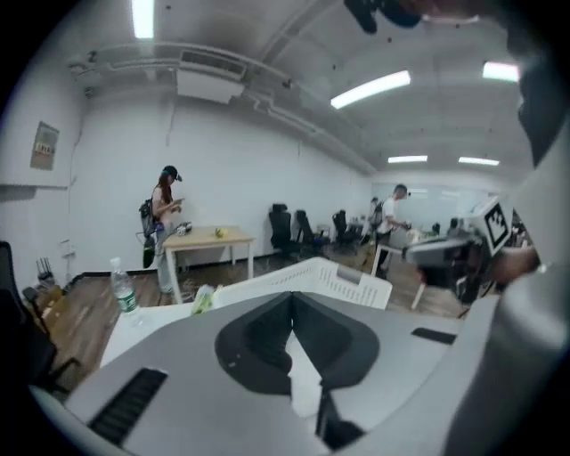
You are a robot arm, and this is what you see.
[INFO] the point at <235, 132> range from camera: 2.05 m.
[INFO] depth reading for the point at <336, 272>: 0.41 m.
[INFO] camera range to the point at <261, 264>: 2.53 m.
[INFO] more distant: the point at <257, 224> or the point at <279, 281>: The point at <257, 224>.
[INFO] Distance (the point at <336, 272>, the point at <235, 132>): 2.70 m.
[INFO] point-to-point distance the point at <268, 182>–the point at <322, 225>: 1.96 m.
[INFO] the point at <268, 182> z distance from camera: 2.61 m.
